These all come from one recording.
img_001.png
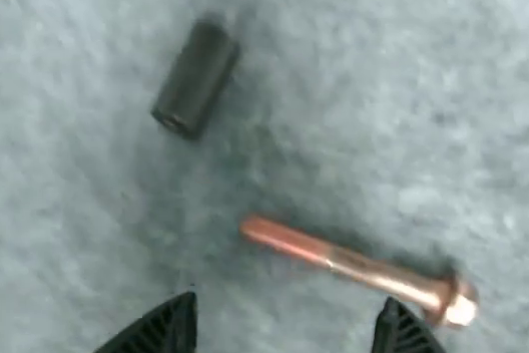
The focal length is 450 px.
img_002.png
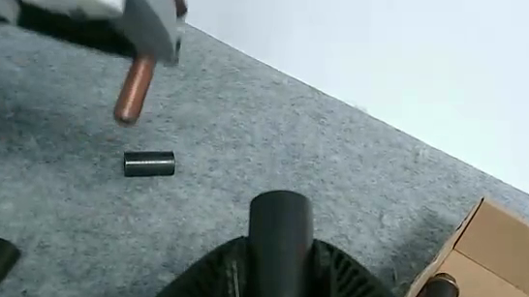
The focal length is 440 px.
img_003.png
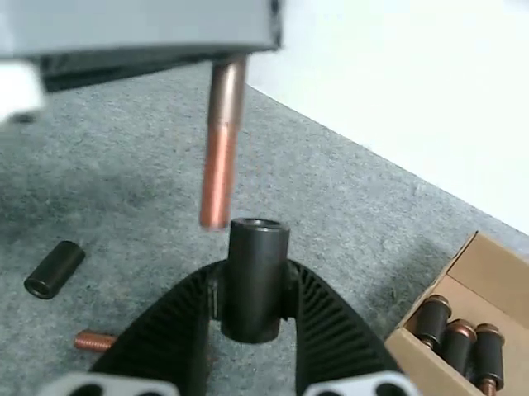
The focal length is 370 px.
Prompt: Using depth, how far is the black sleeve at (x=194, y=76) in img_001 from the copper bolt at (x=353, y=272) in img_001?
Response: 8.1 cm

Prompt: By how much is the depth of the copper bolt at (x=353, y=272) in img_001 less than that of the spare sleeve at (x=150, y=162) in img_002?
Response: 16.5 cm

